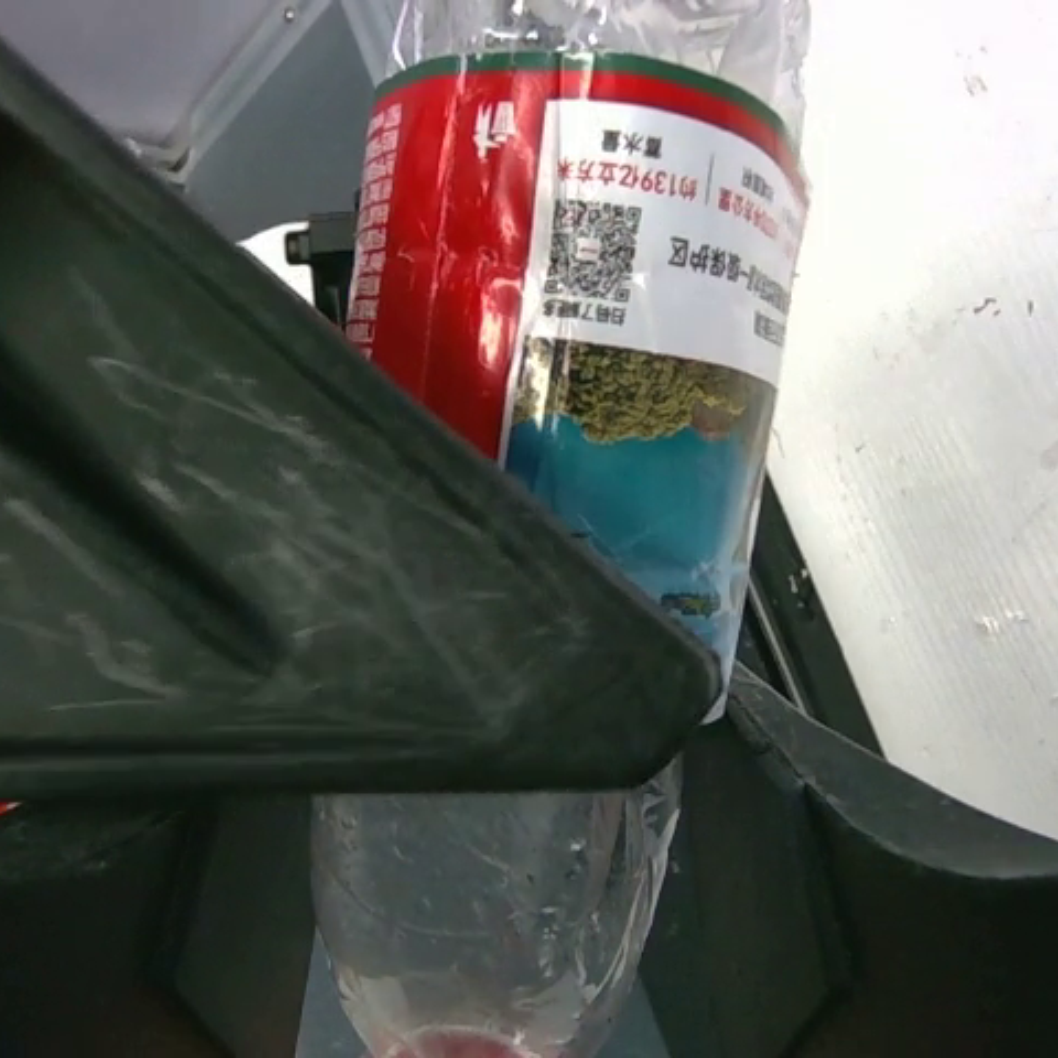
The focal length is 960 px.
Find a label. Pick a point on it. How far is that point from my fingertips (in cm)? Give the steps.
Where the fingertips would meet: pixel (509, 645), depth ≈ 14.9 cm
Label: pixel (585, 188), depth ≈ 10.4 cm
Ahead = object depth − fingertip depth = 10.4 − 14.9 = -4.5 cm
Right of the fingertips ≈ 0.9 cm
Down from the fingertips ≈ -5.5 cm
Total distance = √(ahead² + right² + down²) = √((-4.5)² + 0.9² + (-5.5)²) = 7.2 cm
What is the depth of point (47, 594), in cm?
7.7
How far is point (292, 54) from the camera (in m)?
0.597
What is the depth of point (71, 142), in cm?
6.7
